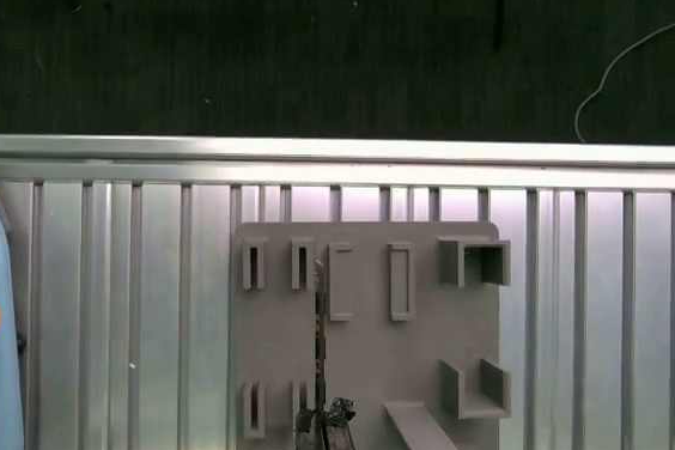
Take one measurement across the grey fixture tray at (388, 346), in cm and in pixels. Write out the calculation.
Physical size: about 20.6 cm
Edges: (233, 348), (497, 348)
Size in pixels = 497 - 233 = 264 px
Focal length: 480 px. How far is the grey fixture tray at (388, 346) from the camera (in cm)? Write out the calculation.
Depth = focal length * physical size / size in pixels = 480 * 20.6 / 264 = 37.5 cm
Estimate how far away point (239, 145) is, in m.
0.37
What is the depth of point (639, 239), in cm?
38.0
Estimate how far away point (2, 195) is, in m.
0.37
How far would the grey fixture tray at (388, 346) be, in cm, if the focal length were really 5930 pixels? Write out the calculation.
Depth = focal length * physical size / size in pixels = 5930 * 20.6 / 264 = 462.7 cm
